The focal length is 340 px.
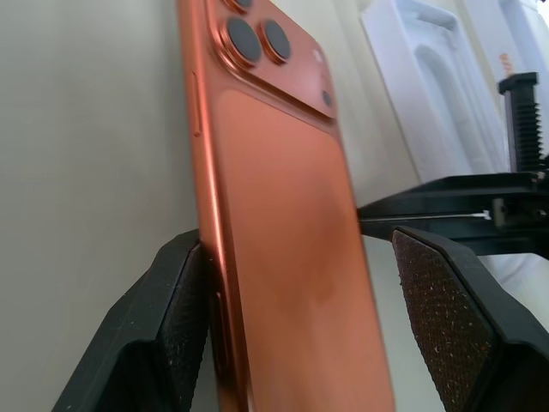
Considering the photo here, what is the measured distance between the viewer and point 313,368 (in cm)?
9.9

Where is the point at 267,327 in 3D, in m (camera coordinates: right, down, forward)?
(-0.002, 0.031, 0.088)

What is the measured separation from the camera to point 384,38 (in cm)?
20.0

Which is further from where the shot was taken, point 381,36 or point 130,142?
point 381,36

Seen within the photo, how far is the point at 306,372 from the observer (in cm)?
9.5

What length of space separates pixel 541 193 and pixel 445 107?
120 millimetres

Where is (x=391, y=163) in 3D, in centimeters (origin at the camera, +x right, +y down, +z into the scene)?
(6.2, -2.3, 17.9)

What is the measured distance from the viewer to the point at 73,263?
0.079m

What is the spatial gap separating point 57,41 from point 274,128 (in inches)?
2.67

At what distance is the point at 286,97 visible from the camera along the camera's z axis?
0.129 m

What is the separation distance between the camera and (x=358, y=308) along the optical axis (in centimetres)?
12.7

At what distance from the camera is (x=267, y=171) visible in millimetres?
106

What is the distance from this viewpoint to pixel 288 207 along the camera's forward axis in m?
0.111

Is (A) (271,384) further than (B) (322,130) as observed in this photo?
No

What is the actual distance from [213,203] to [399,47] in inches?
6.93

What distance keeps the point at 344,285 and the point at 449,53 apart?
0.718 ft

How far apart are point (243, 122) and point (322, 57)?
8.0 cm

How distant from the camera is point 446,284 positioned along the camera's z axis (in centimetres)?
7.1

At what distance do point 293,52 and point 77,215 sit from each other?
0.341 feet

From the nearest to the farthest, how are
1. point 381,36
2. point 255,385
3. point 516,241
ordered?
point 255,385
point 516,241
point 381,36

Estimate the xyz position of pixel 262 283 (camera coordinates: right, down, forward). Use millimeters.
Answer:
(-3, 20, 91)

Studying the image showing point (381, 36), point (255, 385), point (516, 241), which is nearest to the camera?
point (255, 385)
